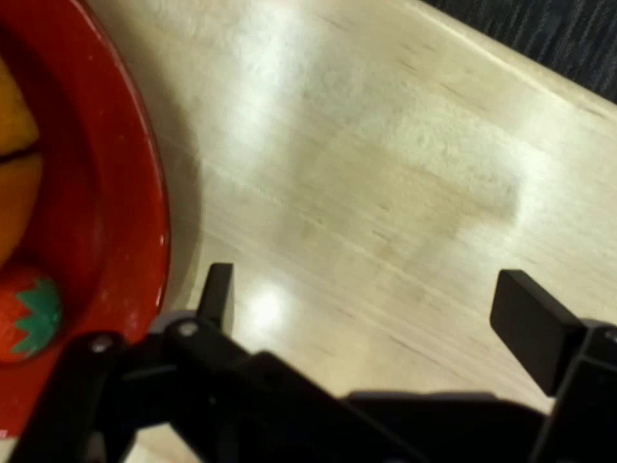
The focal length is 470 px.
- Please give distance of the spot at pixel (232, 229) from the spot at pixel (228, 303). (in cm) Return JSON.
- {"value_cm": 8}
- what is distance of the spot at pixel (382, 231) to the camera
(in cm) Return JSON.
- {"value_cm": 20}
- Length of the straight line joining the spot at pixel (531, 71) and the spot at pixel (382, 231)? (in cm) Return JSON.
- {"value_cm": 8}
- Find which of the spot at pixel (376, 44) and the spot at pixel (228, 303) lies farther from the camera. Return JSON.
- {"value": "spot at pixel (376, 44)"}
